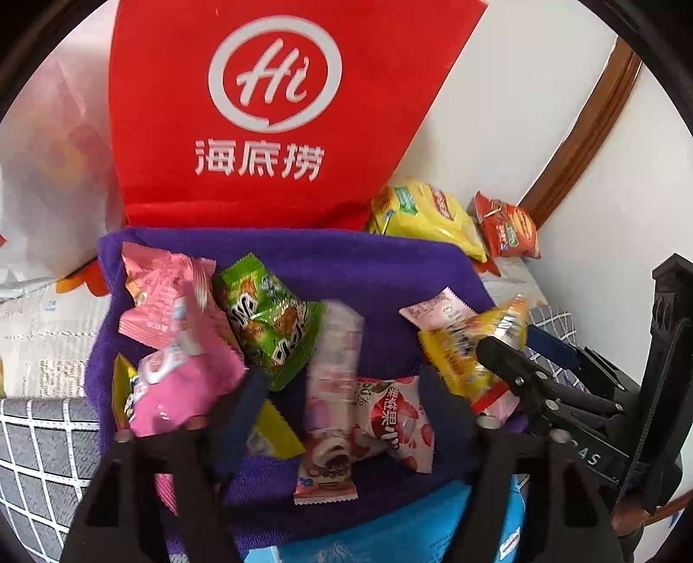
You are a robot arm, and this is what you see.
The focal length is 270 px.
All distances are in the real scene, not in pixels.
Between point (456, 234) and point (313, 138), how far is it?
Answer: Around 0.222 m
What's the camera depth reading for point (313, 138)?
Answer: Around 0.163 m
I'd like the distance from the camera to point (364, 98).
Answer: Around 0.142 m
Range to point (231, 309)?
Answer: Around 0.154 m
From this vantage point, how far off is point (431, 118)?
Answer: Around 0.284 m
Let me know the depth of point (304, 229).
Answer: Around 0.215 m
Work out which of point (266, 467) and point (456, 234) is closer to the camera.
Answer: Point (266, 467)
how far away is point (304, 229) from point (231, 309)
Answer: Around 0.096 m
